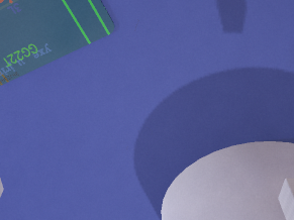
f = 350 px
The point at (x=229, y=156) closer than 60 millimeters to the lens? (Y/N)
N

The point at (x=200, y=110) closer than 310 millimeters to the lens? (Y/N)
Y

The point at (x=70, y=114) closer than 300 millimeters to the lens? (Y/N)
Y

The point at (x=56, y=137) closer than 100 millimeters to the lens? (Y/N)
N

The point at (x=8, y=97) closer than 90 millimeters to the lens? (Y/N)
N

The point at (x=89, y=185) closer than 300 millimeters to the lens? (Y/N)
Y

